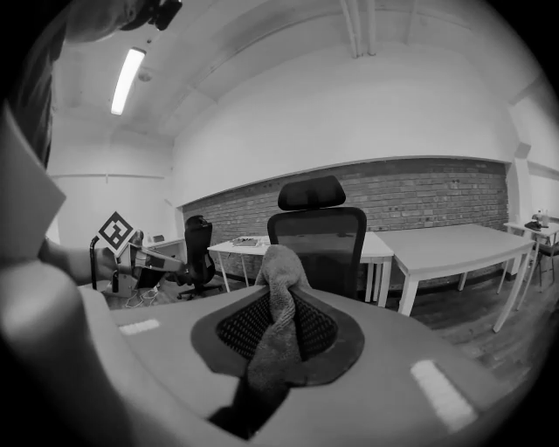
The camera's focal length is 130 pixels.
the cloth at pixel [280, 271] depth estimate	11 cm
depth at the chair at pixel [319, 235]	64 cm
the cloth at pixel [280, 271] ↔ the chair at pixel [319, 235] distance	57 cm
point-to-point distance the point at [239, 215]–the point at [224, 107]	171 cm
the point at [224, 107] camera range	155 cm
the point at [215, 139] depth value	167 cm
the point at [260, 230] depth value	167 cm
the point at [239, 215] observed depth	179 cm
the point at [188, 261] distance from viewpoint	122 cm
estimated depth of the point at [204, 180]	186 cm
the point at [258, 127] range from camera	135 cm
